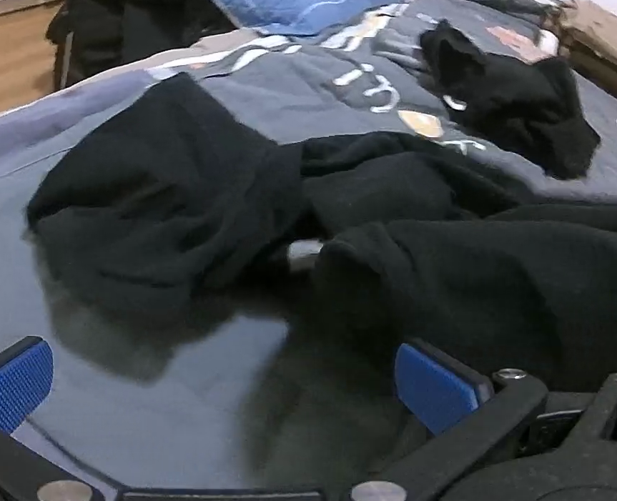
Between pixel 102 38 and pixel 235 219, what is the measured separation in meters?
0.76

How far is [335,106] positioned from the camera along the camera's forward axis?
59.8 centimetres

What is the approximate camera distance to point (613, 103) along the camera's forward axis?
124.7cm

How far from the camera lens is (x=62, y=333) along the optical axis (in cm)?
28.6

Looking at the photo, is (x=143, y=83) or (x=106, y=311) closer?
(x=106, y=311)

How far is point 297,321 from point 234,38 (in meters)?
0.54

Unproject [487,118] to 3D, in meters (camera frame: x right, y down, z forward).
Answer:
(0.244, -0.169, 0.674)

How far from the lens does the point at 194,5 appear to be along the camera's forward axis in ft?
2.74

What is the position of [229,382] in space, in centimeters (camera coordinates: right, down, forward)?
(-4.4, 7.6, 30.0)

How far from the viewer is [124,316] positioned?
0.30 metres

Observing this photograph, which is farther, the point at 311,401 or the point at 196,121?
the point at 196,121

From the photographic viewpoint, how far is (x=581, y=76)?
1.36 m

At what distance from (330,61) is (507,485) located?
0.62 m

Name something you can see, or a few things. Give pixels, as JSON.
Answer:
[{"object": "big crumpled garment", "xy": [388, 232]}]

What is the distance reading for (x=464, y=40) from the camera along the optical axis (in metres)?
0.68

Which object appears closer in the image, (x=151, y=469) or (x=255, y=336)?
(x=151, y=469)

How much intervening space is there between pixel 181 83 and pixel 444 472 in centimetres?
36.3

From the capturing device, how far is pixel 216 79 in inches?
20.83
